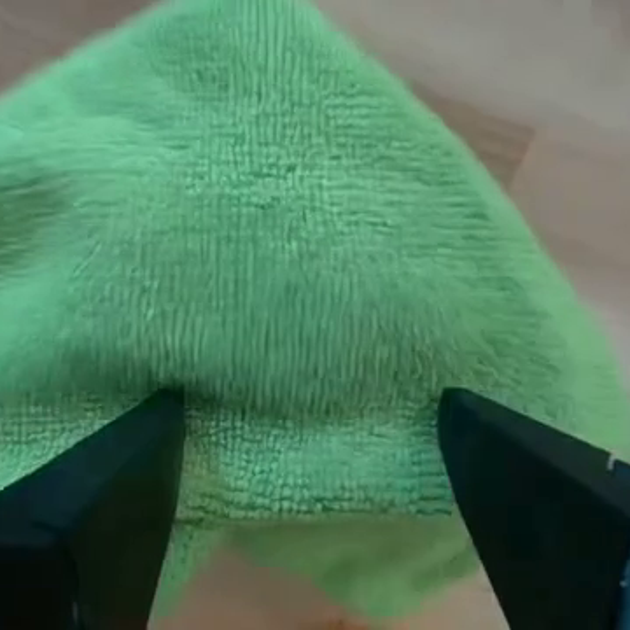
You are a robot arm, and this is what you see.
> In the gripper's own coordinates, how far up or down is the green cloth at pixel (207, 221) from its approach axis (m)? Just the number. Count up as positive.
0.035
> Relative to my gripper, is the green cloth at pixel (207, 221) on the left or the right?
left
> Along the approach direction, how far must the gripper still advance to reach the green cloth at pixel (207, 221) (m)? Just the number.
0.013
